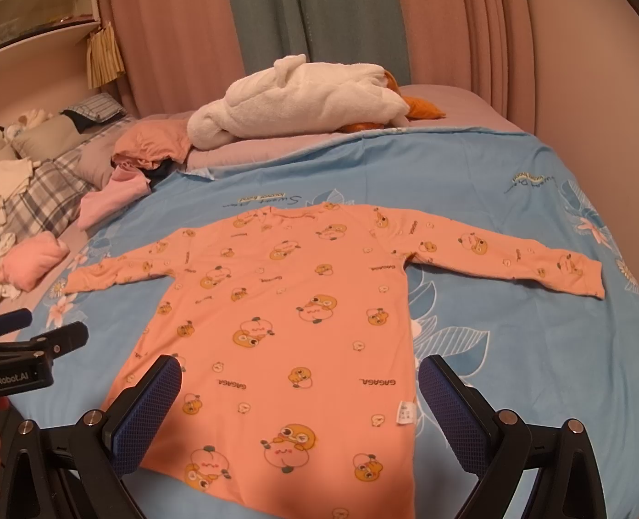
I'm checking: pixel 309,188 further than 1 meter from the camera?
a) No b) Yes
a

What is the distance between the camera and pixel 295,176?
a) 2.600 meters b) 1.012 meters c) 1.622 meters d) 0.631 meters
d

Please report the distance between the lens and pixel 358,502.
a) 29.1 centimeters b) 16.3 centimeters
b

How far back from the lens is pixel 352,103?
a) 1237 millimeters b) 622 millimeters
b

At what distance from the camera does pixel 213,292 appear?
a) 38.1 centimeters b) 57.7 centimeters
a

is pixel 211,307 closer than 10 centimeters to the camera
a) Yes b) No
b

